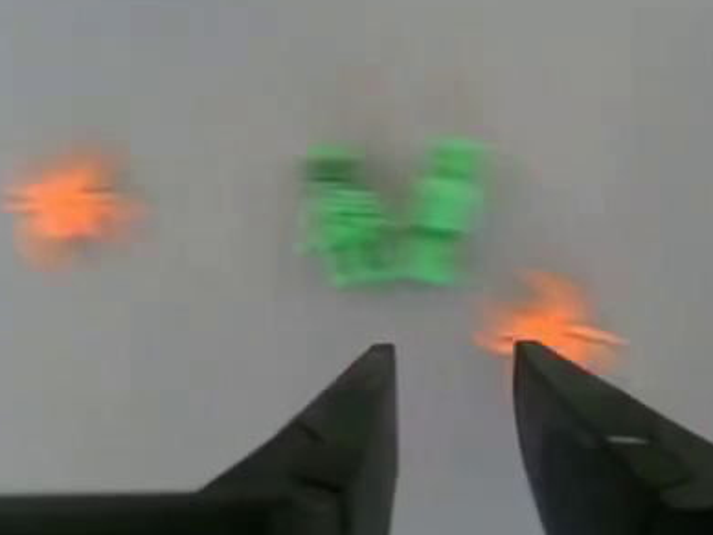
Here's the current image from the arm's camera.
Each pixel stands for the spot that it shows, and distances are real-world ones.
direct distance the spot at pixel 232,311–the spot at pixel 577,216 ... 9.4 centimetres
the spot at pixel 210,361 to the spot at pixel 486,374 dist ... 7.2 centimetres
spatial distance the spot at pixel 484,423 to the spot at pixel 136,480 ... 9.1 centimetres
